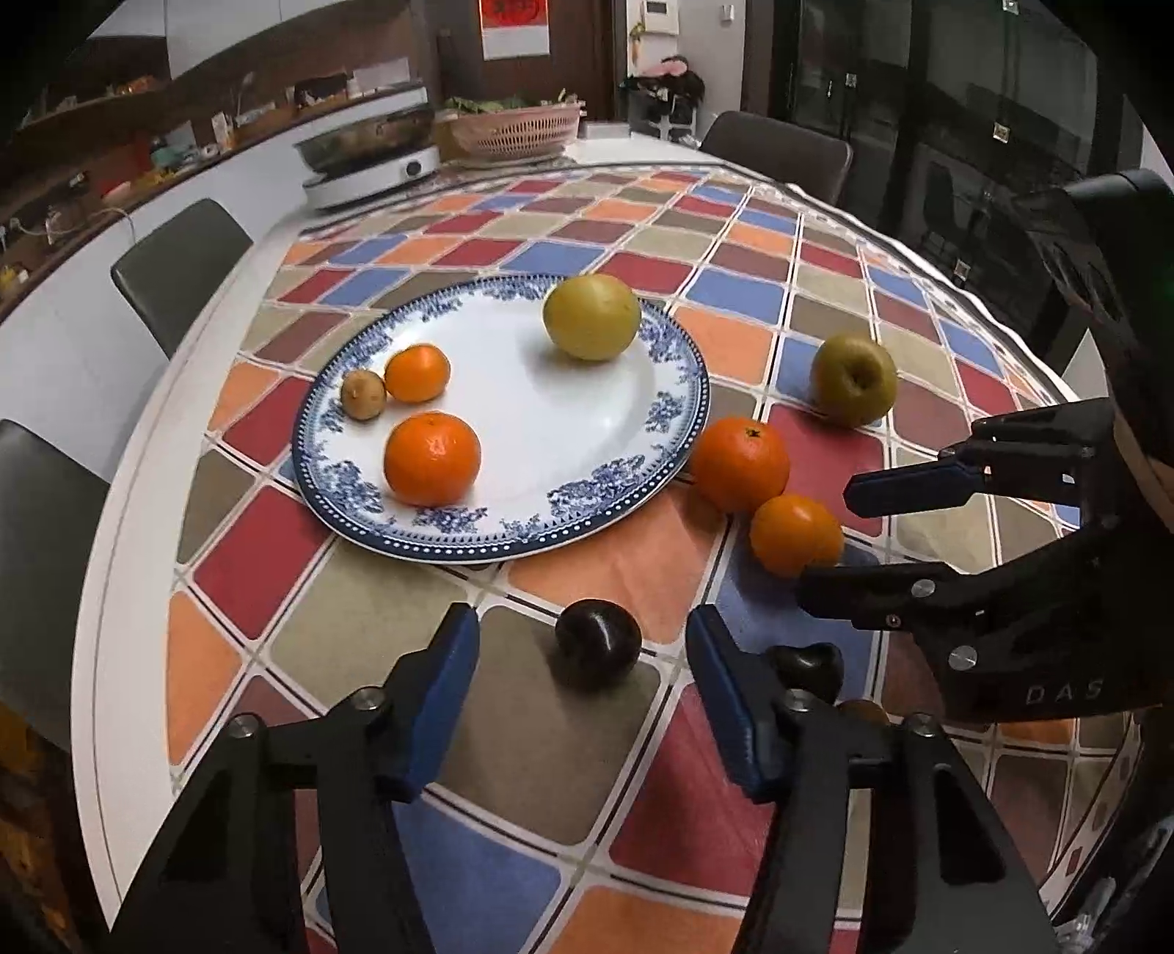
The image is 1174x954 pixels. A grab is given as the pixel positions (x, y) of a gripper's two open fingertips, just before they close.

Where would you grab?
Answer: [[533, 315], [662, 365]]

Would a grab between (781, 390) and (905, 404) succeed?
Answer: Yes

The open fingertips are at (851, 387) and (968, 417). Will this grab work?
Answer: No

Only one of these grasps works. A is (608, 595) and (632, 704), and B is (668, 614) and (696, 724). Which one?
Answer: A

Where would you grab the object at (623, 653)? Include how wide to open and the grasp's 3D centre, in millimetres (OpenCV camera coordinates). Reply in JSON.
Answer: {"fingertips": [[526, 649], [670, 652]], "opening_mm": 48, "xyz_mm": [5, 50, 142]}

